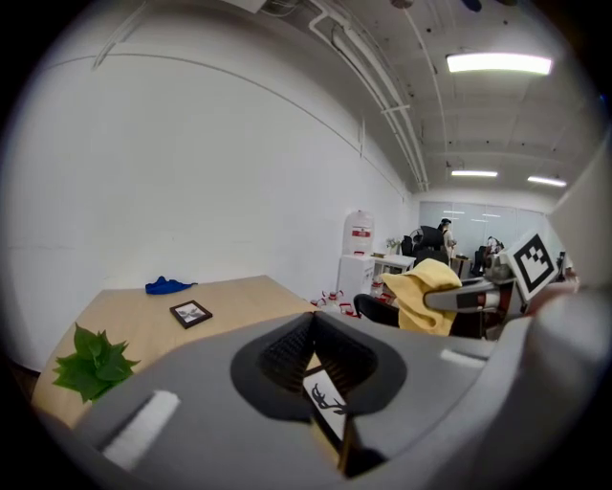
Question: How far away does point <313, 229> sit from the point where this was shot (m)?
Answer: In camera coordinates, point <313, 229> has a depth of 1.22 m.

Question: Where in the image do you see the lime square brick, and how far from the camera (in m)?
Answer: There isn't a lime square brick in this view.

Question: Please tell me whether the yellow cloth or point <419, 132> is farther from the camera.
Answer: Between the yellow cloth and point <419, 132>, the object deeper in the scene is point <419, 132>.

